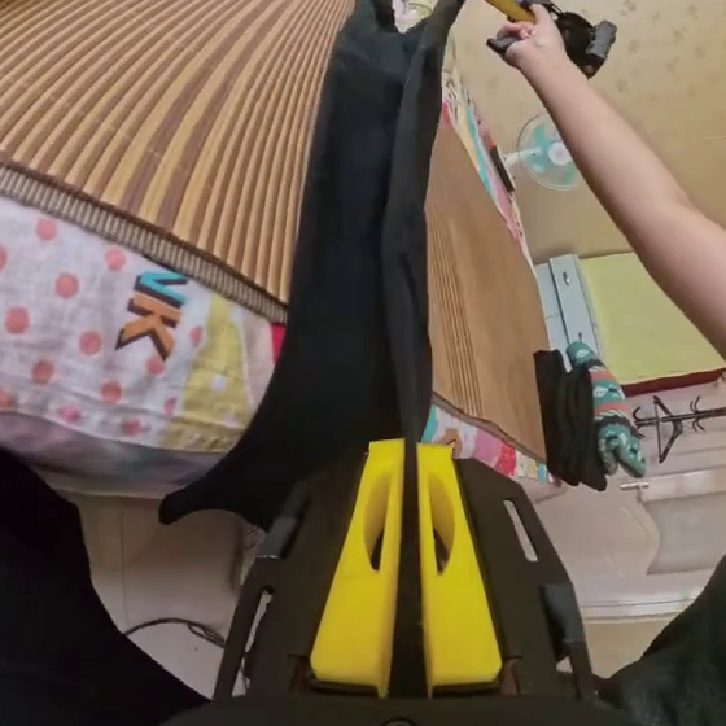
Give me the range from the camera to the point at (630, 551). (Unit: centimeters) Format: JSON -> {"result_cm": 186.2}
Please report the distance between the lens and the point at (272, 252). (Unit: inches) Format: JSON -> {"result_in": 8.6}
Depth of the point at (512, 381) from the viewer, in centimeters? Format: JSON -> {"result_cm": 71.6}
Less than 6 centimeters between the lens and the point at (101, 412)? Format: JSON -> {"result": false}
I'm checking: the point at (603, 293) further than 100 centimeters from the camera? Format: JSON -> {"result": true}
